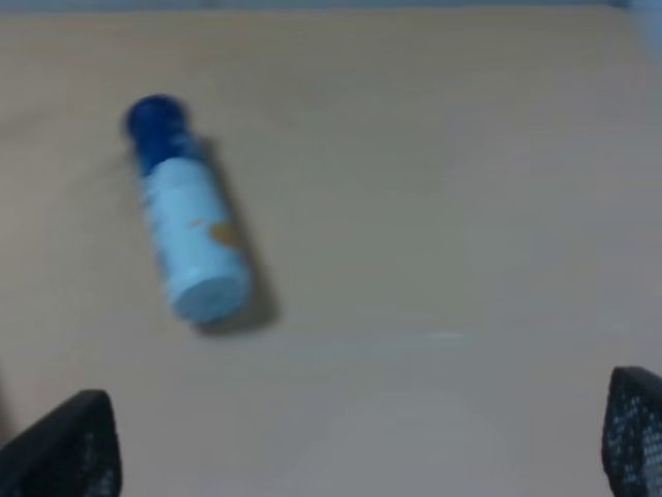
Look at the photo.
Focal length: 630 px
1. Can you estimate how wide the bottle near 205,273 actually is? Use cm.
approximately 5.0 cm
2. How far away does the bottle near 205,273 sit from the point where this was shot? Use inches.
approximately 14.7 in
